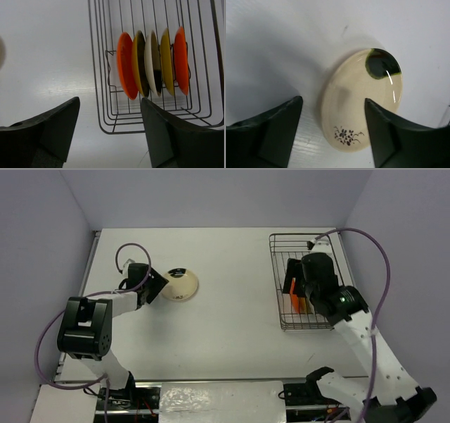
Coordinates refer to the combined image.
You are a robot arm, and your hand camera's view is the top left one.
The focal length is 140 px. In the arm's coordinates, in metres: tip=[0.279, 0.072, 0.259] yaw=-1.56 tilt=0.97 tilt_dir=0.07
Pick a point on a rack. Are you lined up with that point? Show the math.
Rack: at (101, 87)
Spot straight below the gripper: (121, 98)
Offset right in the picture ≈ -0.056 m
Offset up in the picture ≈ 0.030 m
Picture right, in the arm's axes = (cos(yaw), sin(yaw)) = (cos(-1.56), sin(-1.56)) = (0.011, -1.000)
Picture up, in the arm's axes = (-sin(yaw), cos(yaw)) = (1.000, 0.011)
Move = offset right × picture right + offset up × picture up = -0.056 × (0.011, -1.000) + 0.030 × (1.000, 0.011) = (0.029, 0.056) m
Target = tip + move = (0.279, 0.072) + (0.029, 0.056) = (0.308, 0.128) m
Length of the move = √(0.029² + 0.056²) = 0.063 m
Lined up (within 0.02 m)? 0.063 ≥ 0.02, so no
